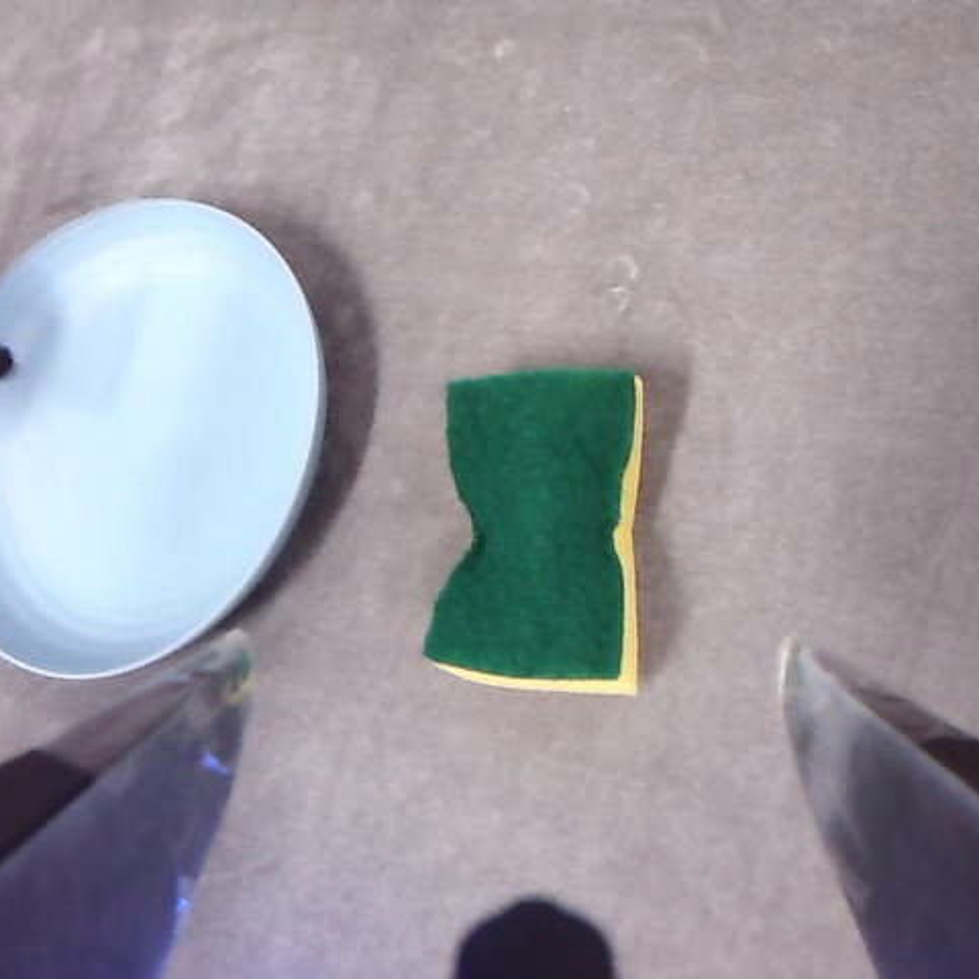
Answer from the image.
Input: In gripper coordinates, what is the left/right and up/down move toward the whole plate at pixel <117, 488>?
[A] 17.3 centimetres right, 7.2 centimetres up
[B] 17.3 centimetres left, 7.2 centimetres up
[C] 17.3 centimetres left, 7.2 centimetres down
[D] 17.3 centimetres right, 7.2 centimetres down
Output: [C] 17.3 centimetres left, 7.2 centimetres down
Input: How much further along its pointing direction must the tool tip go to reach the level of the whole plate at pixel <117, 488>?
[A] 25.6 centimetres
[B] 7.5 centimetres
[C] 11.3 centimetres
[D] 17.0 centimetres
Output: [A] 25.6 centimetres
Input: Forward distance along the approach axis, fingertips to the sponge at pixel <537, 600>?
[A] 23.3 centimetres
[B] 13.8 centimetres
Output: [B] 13.8 centimetres
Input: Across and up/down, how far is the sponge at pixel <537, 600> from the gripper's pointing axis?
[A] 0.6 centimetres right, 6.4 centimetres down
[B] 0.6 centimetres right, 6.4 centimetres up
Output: [A] 0.6 centimetres right, 6.4 centimetres down
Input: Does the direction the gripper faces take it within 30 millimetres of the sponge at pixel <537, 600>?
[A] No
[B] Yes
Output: [A] No
